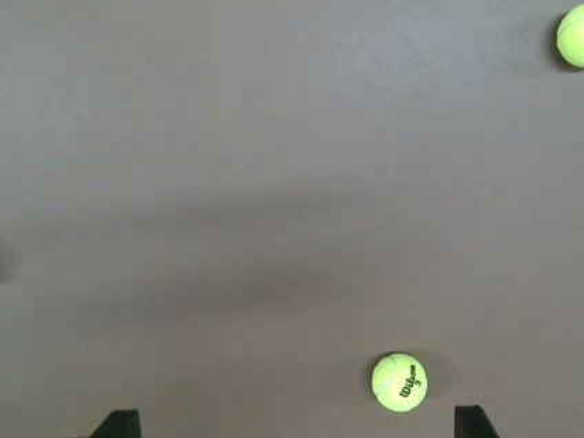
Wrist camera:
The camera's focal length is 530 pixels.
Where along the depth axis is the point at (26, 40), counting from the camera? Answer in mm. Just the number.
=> 646
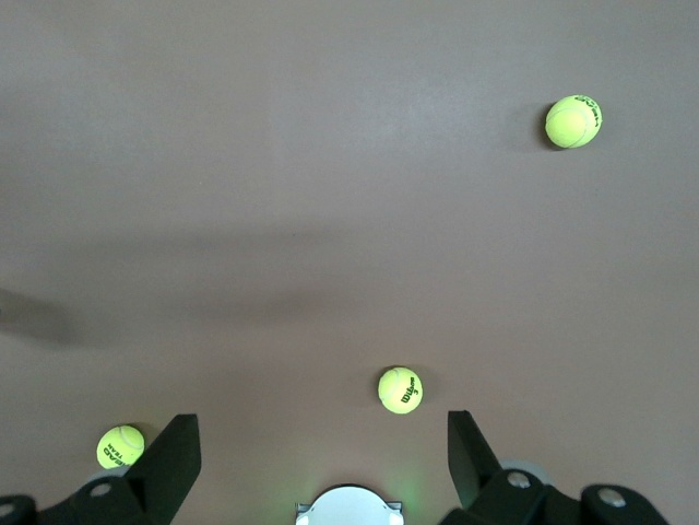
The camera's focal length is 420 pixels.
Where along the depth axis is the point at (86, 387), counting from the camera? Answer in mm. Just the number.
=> 699
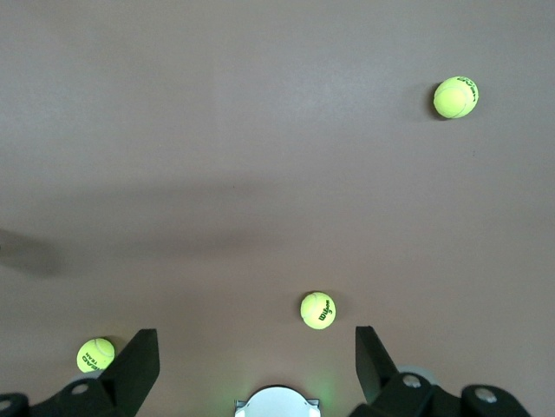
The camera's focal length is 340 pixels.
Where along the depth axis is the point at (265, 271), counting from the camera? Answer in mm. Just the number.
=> 675
